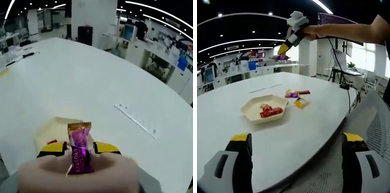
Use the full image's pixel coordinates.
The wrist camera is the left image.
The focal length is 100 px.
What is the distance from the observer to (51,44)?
44.47 inches

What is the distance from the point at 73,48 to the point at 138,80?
80.4 cm

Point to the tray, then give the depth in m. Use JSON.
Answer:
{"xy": [49, 129], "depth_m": 0.341}

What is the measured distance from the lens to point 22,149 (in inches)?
10.20

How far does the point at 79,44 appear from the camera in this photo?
1170 mm

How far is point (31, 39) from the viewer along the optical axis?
3881 mm

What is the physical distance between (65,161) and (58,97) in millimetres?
429

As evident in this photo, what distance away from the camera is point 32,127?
1.094 ft

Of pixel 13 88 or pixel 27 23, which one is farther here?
pixel 27 23

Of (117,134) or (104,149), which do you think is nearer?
(104,149)

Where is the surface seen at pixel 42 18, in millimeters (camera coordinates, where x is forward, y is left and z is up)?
(4098, 3093, 5079)

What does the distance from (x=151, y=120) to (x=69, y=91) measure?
471 mm

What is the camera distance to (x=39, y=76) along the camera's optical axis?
0.578m

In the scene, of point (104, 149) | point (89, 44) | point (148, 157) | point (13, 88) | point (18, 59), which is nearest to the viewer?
point (104, 149)

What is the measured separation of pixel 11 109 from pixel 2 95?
0.173 meters

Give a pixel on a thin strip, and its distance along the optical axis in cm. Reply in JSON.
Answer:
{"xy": [135, 119], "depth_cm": 45.1}

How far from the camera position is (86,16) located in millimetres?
2154

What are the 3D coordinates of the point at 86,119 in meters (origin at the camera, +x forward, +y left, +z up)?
(0.413, 0.039, -0.098)

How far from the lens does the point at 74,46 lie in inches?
43.37
